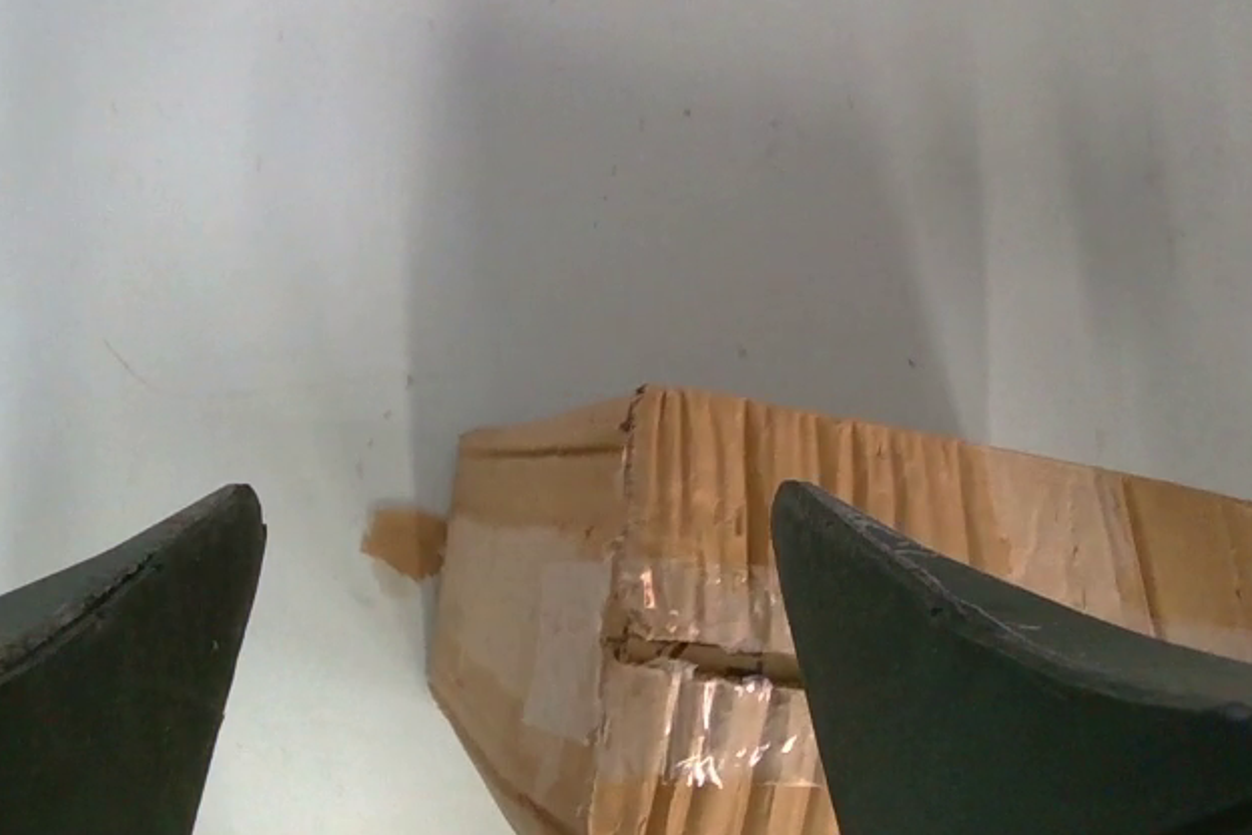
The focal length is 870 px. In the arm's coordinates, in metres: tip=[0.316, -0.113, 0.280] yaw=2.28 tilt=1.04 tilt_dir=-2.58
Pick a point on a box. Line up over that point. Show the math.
Box: at (614, 679)
Where the gripper would land: (387, 513)
Offset right in the picture ≈ 0.041 m
Offset up in the picture ≈ -0.043 m
Picture right, in the arm's axes = (cos(yaw), sin(yaw)) = (cos(2.28), sin(2.28)) = (-0.651, 0.759)
Picture up, in the arm's axes = (-sin(yaw), cos(yaw)) = (-0.759, -0.651)
Move = offset right × picture right + offset up × picture up = 0.041 × (-0.651, 0.759) + (-0.043) × (-0.759, -0.651) = (0.006, 0.059) m
Goal = tip + move = (0.316, -0.113) + (0.006, 0.059) = (0.322, -0.054) m
Length of the move = √(0.006² + 0.059²) = 0.059 m
Lined up before the move (within 0.02 m)? 0.059 ≥ 0.02, so no
